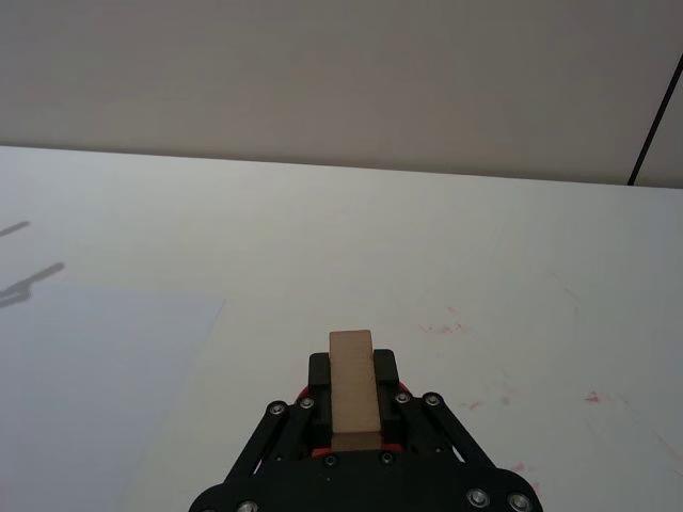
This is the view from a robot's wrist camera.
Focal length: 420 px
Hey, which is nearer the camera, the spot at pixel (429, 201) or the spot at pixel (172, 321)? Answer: the spot at pixel (172, 321)
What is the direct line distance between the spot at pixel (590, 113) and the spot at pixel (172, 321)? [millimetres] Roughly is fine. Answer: 353 mm
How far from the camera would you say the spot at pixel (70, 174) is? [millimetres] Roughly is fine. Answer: 426 mm
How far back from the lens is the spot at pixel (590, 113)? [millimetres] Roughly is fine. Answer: 335 mm
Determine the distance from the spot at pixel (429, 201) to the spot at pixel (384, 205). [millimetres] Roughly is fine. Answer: 38 mm
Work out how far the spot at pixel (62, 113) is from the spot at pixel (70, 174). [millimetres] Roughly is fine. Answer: 78 mm
